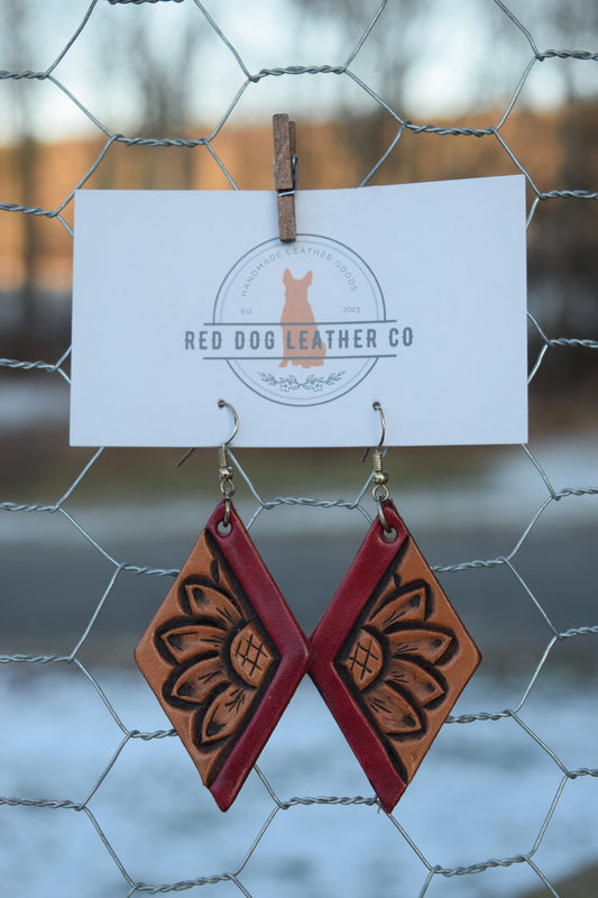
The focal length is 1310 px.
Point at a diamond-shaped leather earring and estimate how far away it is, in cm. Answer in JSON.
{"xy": [222, 649], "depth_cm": 25.1}
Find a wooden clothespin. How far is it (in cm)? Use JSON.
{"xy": [285, 175], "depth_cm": 26.1}
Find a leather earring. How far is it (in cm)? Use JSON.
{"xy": [391, 649], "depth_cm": 25.1}
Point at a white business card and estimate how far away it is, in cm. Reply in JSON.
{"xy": [300, 317], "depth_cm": 26.6}
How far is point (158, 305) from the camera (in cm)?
26.9
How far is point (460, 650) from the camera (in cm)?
25.1
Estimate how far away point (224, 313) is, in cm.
26.7
